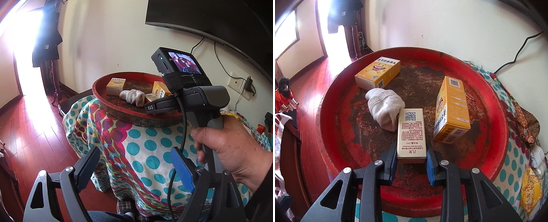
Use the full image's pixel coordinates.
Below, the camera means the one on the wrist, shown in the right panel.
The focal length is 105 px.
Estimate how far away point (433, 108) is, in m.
0.17
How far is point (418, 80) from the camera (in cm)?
21.2
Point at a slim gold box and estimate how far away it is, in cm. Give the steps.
Position in the image: (411, 134)
Opposite edges: (397, 135), (425, 135)
Apparent size = 425 − 397 = 28 px
Real size ≈ 2.9 cm
Depth = focal length × real size / apparent size = 105 × 2.9 / 28 = 10.9 cm
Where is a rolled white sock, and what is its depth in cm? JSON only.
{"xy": [384, 106], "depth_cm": 12.1}
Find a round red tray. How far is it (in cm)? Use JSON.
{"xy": [331, 119], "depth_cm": 12.7}
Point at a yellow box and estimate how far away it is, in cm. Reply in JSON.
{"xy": [377, 72], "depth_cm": 16.7}
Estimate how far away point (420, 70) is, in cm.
23.6
